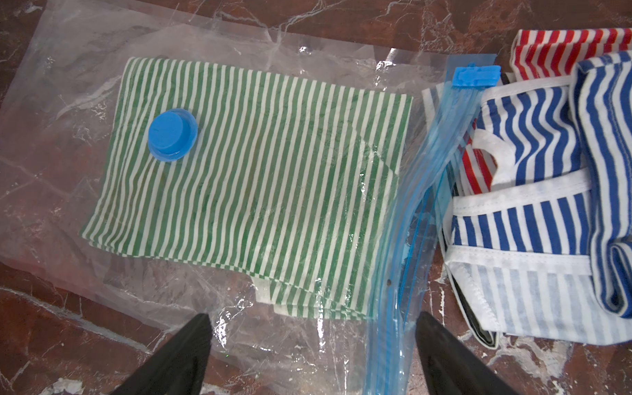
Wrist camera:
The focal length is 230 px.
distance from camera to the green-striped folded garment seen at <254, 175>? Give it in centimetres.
About 22.7 cm
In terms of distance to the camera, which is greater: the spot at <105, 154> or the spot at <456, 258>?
The spot at <105, 154>
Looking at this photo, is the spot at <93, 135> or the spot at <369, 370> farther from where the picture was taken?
The spot at <93, 135>
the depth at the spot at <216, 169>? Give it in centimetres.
About 22.9 cm
